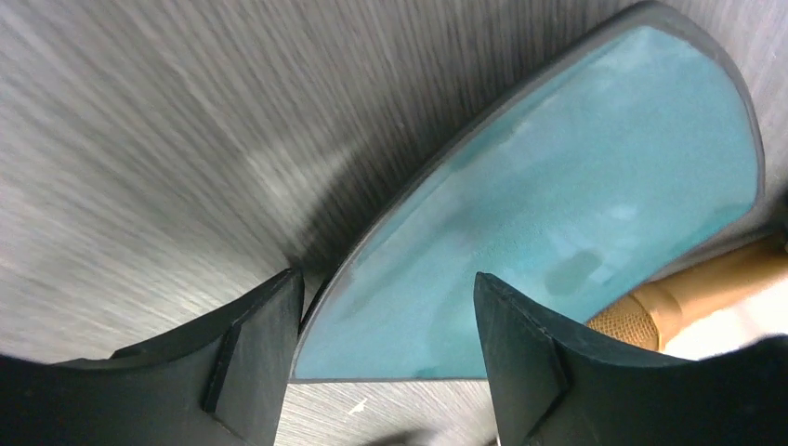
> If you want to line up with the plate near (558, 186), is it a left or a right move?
Right.
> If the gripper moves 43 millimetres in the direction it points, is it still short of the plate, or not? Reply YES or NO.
NO.
